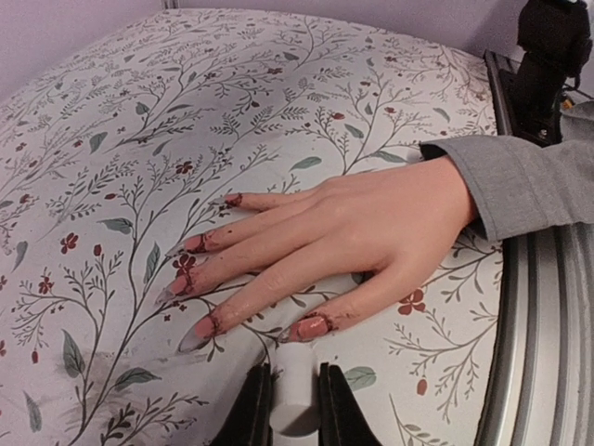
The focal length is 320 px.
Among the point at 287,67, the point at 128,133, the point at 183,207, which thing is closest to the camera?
the point at 183,207

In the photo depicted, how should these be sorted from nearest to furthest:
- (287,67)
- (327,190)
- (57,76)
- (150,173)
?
1. (327,190)
2. (150,173)
3. (287,67)
4. (57,76)

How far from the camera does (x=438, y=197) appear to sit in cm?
16.8

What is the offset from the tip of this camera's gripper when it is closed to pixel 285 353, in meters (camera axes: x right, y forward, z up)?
(-0.003, 0.003, 0.008)

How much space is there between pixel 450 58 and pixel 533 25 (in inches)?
7.00

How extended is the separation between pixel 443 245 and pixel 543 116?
289 mm

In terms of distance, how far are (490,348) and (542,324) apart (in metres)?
0.05

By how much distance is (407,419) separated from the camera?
124mm

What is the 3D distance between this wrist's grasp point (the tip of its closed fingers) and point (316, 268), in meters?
0.07

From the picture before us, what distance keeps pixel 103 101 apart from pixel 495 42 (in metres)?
0.64

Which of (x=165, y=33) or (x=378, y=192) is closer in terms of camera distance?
(x=378, y=192)

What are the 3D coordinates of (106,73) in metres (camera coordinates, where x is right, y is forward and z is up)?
(-0.267, 0.364, 0.206)

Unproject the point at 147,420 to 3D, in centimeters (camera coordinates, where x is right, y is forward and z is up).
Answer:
(-7.2, 12.1, -9.8)

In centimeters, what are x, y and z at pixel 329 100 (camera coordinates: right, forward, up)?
(3.4, 29.5, 11.5)

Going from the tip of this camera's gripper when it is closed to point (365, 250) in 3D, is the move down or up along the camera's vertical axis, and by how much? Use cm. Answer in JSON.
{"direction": "up", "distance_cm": 3.6}

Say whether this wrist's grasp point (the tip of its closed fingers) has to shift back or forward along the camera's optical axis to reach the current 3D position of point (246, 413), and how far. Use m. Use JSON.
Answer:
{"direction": "back", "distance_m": 0.030}

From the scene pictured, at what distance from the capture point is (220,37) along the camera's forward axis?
42.6cm

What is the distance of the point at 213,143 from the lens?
0.25 meters

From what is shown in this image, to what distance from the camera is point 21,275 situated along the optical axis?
166 millimetres

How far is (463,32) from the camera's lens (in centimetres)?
44.9

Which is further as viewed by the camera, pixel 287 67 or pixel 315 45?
pixel 315 45

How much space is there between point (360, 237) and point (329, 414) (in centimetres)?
10.1

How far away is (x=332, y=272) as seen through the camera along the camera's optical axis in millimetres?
156

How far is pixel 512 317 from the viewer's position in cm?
15.5

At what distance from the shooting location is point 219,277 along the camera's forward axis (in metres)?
0.16

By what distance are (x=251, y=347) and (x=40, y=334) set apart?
0.14 meters

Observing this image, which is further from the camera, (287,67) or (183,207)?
(287,67)
